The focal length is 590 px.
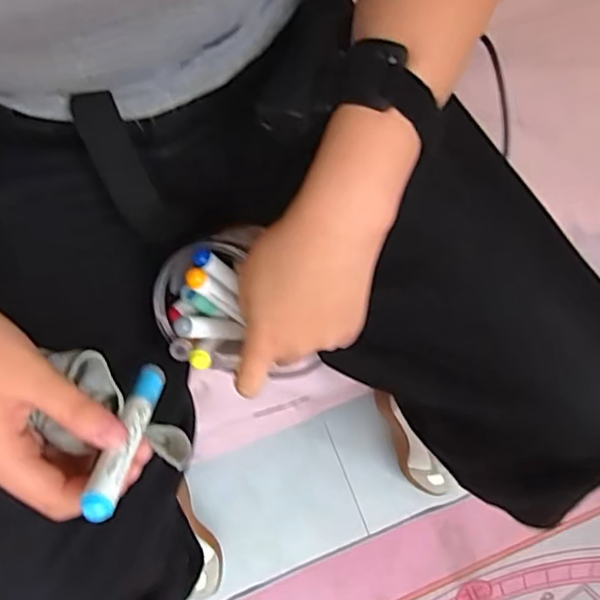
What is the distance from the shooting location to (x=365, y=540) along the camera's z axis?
2.939 feet

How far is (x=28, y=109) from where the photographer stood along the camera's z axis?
15.11 inches

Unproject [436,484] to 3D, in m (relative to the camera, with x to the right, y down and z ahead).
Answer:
(0.217, 0.293, 0.890)

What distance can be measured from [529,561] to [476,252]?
67.8cm

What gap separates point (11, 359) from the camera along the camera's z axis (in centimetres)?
28.6

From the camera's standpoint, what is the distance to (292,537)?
2.951 feet

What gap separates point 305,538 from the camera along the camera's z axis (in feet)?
2.955

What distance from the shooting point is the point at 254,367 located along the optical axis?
395 mm

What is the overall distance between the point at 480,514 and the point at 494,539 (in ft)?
0.137

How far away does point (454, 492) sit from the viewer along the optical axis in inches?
35.71

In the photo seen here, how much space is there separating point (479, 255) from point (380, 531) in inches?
24.59

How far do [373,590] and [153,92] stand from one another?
774mm

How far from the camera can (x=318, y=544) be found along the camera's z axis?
2.944 feet

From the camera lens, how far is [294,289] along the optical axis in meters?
0.355

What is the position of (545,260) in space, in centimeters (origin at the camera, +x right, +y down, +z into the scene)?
(17.8, -2.6, 43.4)

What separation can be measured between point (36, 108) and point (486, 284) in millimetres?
306

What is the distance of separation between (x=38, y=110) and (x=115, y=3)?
155 millimetres

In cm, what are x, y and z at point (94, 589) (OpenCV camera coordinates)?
(-14.3, 20.2, 38.8)
